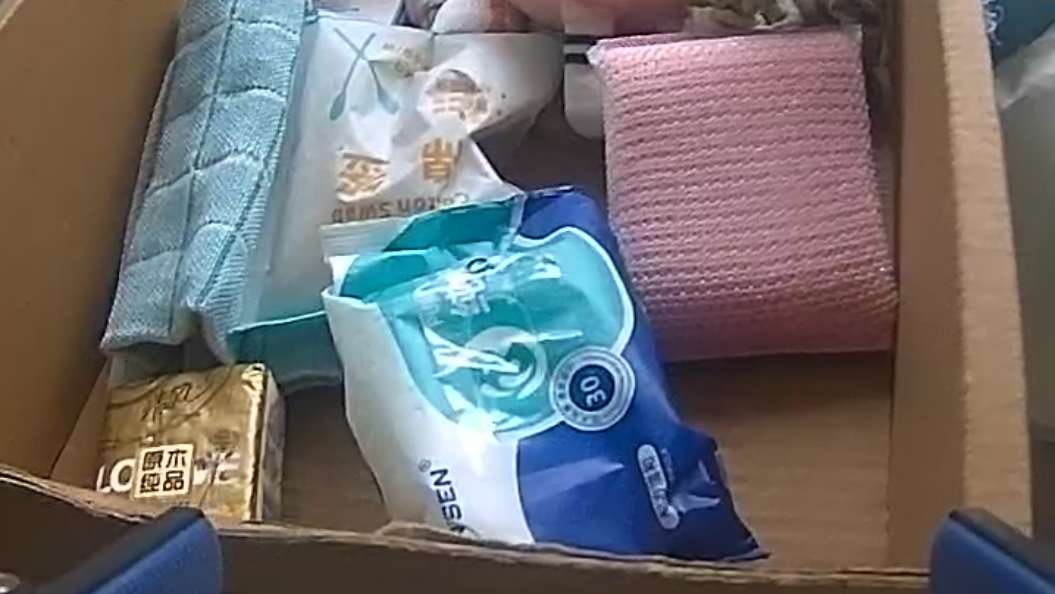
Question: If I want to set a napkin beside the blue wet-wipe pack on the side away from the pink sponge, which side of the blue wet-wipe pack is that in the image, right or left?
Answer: left

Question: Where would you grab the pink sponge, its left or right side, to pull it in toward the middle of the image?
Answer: left

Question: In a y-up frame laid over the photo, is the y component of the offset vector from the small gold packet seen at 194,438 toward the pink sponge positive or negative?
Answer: positive

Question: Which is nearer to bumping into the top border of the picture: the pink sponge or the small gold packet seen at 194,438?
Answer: the pink sponge

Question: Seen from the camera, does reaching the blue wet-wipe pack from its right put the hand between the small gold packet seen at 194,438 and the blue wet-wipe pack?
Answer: no

